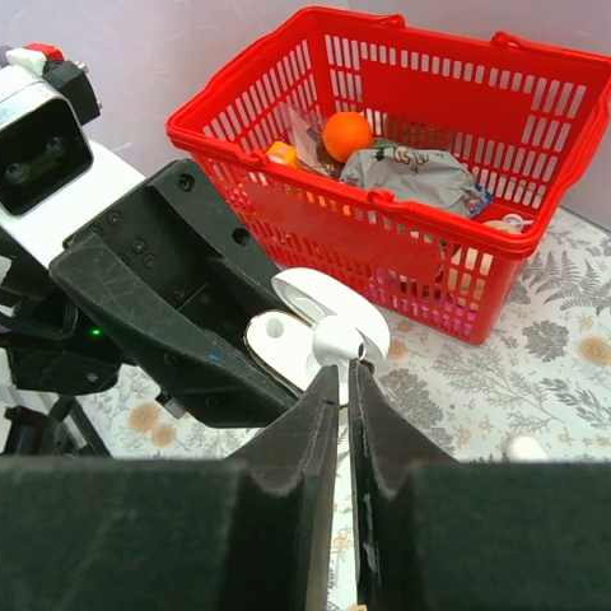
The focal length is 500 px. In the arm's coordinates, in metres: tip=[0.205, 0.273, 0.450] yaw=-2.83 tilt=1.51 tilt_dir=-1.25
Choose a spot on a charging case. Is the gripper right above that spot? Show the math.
Charging case: pixel (354, 331)
Going straight down, the gripper lands at: (343, 375)
Error right in the picture ≈ 0.001 m
Error up in the picture ≈ 0.024 m
Picture right, in the arm's axes = (cos(yaw), sin(yaw)) = (cos(-2.83), sin(-2.83)) = (-0.952, -0.307)
Picture up, in the arm's axes = (-sin(yaw), cos(yaw)) = (0.307, -0.952)
Move = error right · picture right + error up · picture up = 0.001 · (-0.952, -0.307) + 0.024 · (0.307, -0.952) = (0.006, -0.023) m
Target = tip + move = (0.205, 0.273) + (0.006, -0.023) = (0.211, 0.250) m
Length of the move = √(0.006² + (-0.023)²) = 0.024 m
Lined up (within 0.02 m)? 0.024 ≥ 0.02, so no
